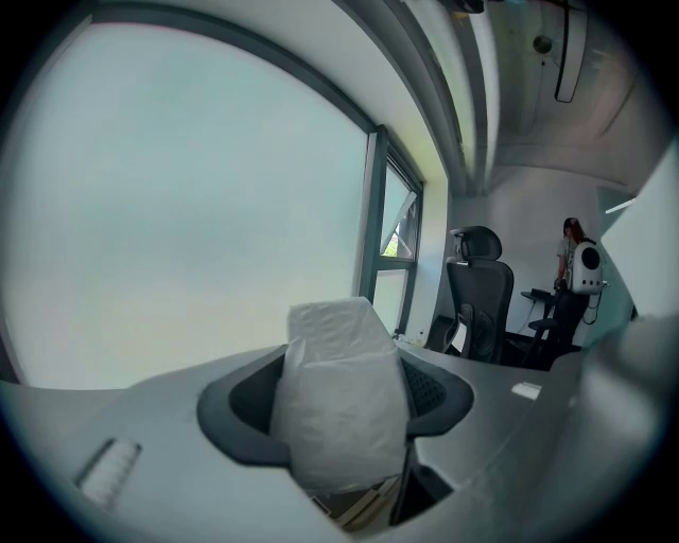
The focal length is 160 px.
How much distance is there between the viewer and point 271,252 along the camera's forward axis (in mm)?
559

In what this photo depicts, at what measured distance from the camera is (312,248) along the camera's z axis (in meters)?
0.700

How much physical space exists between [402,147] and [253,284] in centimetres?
131.7

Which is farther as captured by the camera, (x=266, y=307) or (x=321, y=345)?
(x=266, y=307)

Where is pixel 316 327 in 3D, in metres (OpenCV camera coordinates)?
(-0.014, 0.038, 0.100)

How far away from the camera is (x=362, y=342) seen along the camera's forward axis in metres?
0.095

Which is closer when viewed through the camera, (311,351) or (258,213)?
(311,351)

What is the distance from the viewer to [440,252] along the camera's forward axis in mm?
1392

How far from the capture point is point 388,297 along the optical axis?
1415 mm

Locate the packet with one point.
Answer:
(340, 393)

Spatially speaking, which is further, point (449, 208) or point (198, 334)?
point (449, 208)

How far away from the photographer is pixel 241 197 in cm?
44.5

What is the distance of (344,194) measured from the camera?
797 mm

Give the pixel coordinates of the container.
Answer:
[361, 512]

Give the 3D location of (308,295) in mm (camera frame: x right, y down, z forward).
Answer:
(-140, 123, 723)

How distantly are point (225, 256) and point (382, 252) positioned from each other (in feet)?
4.994

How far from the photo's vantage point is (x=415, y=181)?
1305 mm

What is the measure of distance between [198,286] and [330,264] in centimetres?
56.3

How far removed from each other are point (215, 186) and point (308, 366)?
55.0cm
